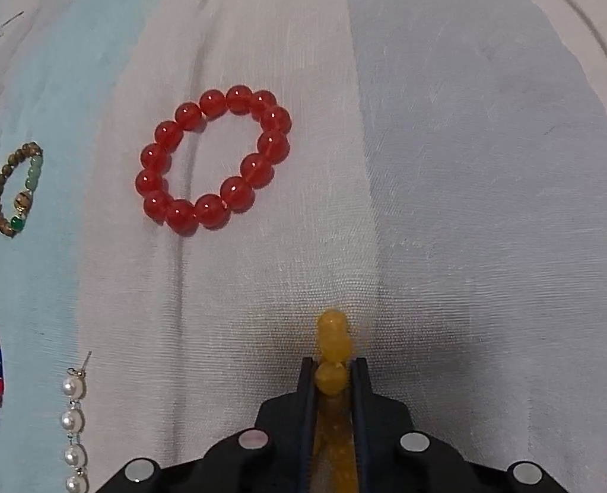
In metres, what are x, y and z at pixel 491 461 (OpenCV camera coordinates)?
(0.074, 0.085, 0.113)

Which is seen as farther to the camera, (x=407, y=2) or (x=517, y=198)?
(x=407, y=2)

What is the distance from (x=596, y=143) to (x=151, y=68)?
274 mm

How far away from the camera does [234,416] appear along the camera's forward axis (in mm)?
134

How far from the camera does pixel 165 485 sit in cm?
6.2

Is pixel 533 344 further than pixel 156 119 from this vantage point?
No

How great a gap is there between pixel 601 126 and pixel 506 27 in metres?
0.092

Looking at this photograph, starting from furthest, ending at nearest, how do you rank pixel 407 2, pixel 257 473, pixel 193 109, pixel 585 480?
pixel 407 2, pixel 193 109, pixel 585 480, pixel 257 473

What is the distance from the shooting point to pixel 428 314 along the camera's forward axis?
5.38 inches

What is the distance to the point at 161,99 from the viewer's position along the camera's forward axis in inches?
7.60

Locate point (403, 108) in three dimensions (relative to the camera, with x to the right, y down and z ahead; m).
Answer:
(0.048, -0.070, 0.169)

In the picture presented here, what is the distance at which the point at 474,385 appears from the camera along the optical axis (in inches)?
4.90

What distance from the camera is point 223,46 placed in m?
0.203

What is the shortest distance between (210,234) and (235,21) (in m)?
0.157

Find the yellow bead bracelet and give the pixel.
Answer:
(334, 350)

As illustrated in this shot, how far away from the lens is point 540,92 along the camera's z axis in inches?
6.47

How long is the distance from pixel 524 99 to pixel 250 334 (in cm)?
18.6

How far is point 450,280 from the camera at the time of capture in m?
0.140
